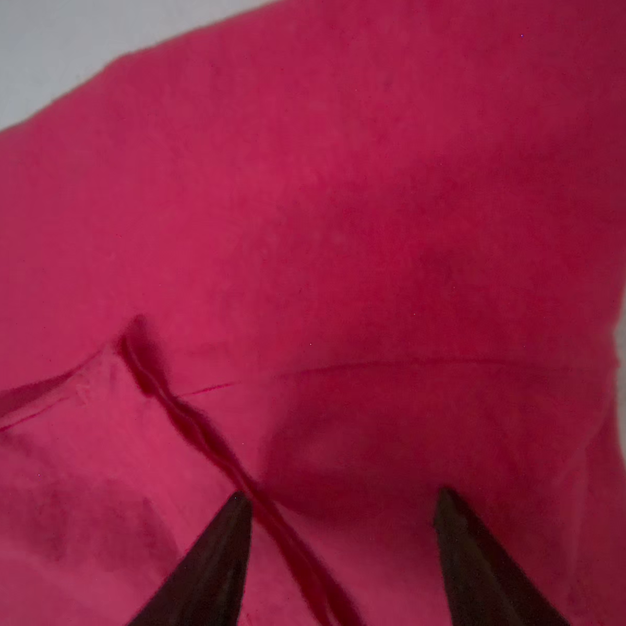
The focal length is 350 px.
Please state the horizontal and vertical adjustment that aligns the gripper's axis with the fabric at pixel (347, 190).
right by 0.1 inches and up by 2.8 inches

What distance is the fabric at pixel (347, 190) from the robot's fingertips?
3.2 inches

